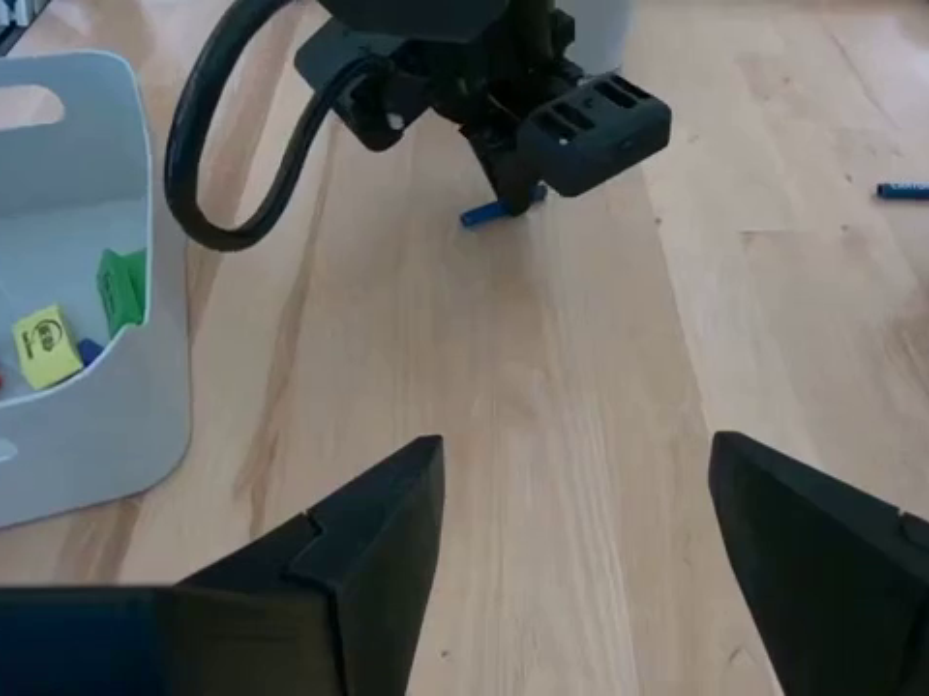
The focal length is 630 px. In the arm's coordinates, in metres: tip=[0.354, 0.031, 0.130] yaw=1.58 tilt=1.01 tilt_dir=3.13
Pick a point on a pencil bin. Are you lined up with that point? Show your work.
Pencil bin: pixel (29, 196)
Where the gripper would land if lowered vertically: (532, 642)
Gap right in the image ≈ -0.258 m
Gap up in the image ≈ 0.201 m
Image right, in the arm's axes = (cos(yaw), sin(yaw)) = (cos(1.58), sin(1.58)) = (-0.009, 1.000)
Image up, in the arm's axes = (-sin(yaw), cos(yaw)) = (-1.000, -0.009)
Move = gap right × image right + gap up × image up = -0.258 × (-0.009, 1.000) + 0.201 × (-1.000, -0.009) = (-0.199, -0.260) m
Goal = tip + move = (0.354, 0.031) + (-0.199, -0.260) = (0.155, -0.229) m
Length of the move = √((-0.199)² + (-0.260)²) = 0.327 m
Lined up (within 0.02 m)? 0.327 ≥ 0.02, so no
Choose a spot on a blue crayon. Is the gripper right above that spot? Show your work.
Blue crayon: pixel (893, 192)
Where the gripper would land if lowered vertically: (532, 642)
Gap right in the image ≈ 0.221 m
Gap up in the image ≈ 0.256 m
Image right, in the arm's axes = (cos(yaw), sin(yaw)) = (cos(1.58), sin(1.58)) = (-0.009, 1.000)
Image up, in the arm's axes = (-sin(yaw), cos(yaw)) = (-1.000, -0.009)
Move = gap right × image right + gap up × image up = 0.221 × (-0.009, 1.000) + 0.256 × (-1.000, -0.009) = (-0.258, 0.219) m
Goal = tip + move = (0.354, 0.031) + (-0.258, 0.219) = (0.096, 0.250) m
Length of the move = √((-0.258)² + 0.219²) = 0.338 m
Lined up (within 0.02 m)? 0.338 ≥ 0.02, so no
